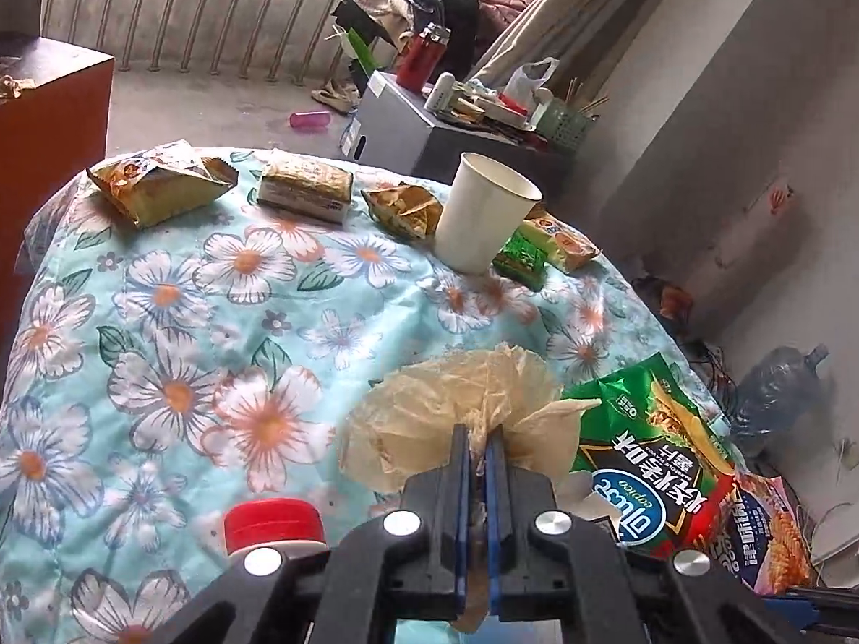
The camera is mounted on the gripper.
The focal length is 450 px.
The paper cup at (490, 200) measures 0.058 metres across.
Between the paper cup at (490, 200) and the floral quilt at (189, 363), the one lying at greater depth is the paper cup.
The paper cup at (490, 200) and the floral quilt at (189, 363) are 0.235 metres apart.
